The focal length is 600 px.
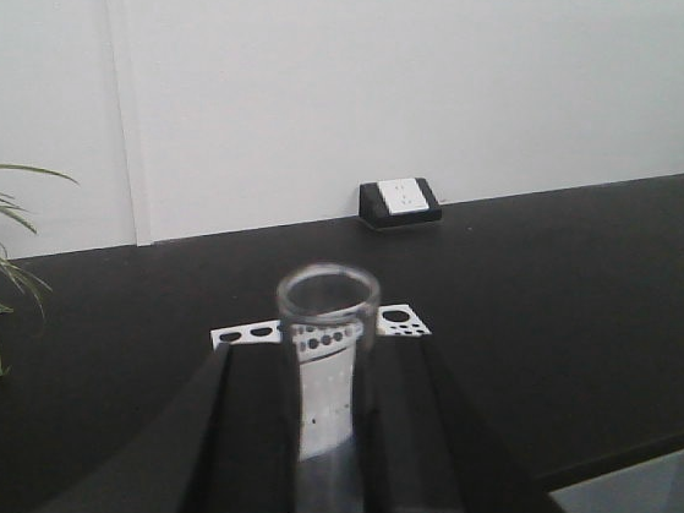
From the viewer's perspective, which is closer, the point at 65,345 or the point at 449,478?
the point at 449,478

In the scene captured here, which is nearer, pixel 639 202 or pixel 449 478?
pixel 449 478

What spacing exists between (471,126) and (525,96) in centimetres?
13.8

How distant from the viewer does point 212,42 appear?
102.6 cm

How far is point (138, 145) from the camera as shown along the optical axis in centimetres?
104.3

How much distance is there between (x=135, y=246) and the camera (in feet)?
3.575

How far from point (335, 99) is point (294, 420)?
1.099 meters

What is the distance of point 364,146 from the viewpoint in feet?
3.954

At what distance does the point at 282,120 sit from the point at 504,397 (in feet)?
2.191

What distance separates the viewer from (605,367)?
745 mm

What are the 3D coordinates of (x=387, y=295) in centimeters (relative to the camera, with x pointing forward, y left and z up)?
(91.6, -6.8, -5.9)

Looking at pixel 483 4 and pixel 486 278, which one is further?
pixel 483 4

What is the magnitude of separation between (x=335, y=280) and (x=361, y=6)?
1.095m

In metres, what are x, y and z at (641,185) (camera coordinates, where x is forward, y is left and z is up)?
(1.447, -0.705, 0.168)

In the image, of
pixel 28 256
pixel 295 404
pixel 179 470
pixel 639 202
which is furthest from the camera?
pixel 639 202

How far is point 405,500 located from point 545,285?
3.036 ft

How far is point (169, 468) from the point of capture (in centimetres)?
7.9

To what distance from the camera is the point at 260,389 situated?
102 mm

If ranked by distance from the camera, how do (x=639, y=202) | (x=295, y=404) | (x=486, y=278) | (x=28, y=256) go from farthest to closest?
(x=639, y=202) → (x=28, y=256) → (x=486, y=278) → (x=295, y=404)

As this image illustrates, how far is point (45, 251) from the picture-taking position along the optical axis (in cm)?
105.4

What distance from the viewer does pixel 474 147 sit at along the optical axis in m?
1.302

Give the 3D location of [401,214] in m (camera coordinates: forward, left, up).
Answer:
(1.190, -0.118, 0.082)

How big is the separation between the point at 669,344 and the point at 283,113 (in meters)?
0.727
